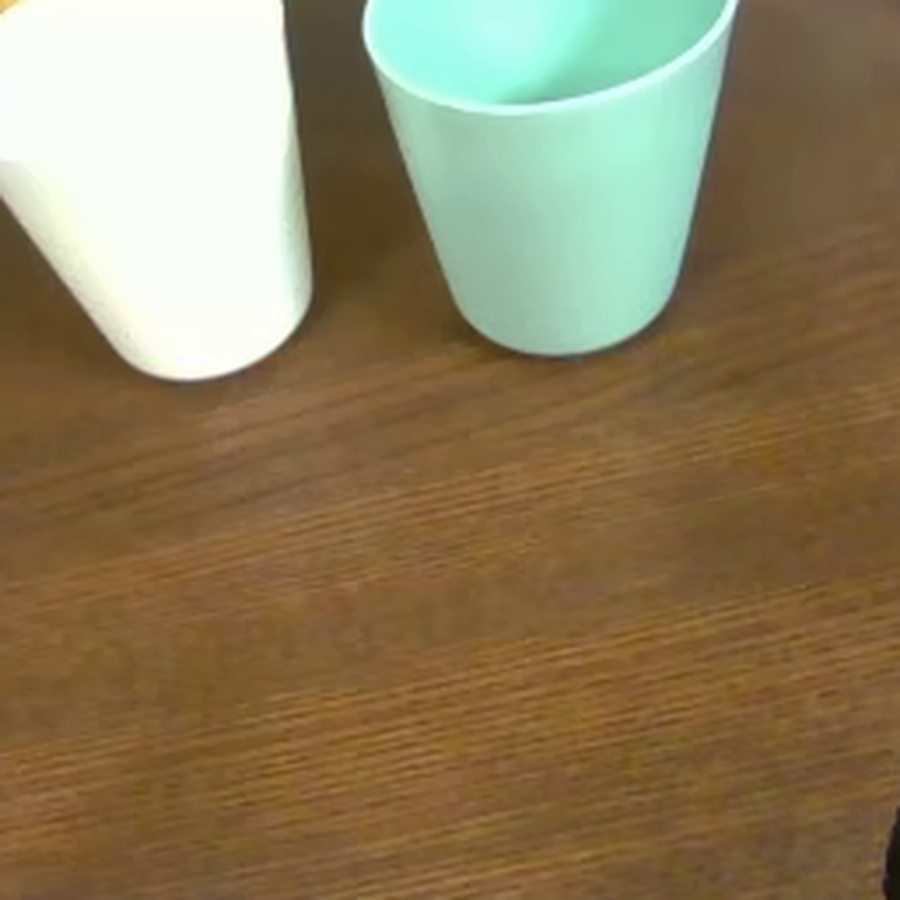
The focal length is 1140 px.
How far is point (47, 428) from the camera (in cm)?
30.1
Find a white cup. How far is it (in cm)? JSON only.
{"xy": [120, 99], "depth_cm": 28.2}
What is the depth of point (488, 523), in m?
0.257
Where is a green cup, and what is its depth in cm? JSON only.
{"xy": [548, 22], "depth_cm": 27.2}
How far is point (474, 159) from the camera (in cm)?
22.6
